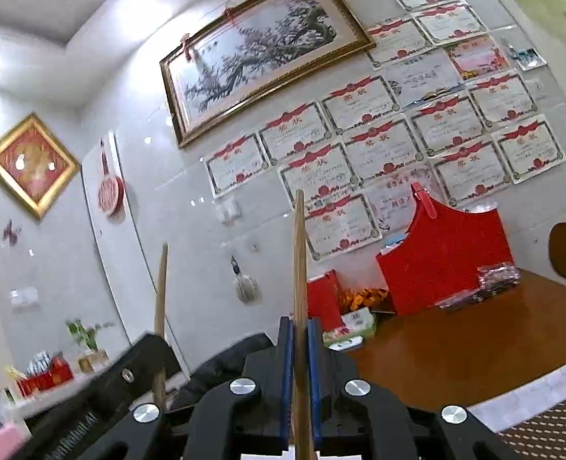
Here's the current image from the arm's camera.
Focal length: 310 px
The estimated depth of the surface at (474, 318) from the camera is 60.5 centimetres.
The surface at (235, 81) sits 127.4 centimetres from the camera.
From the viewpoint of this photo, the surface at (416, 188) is 90.4 centimetres away.
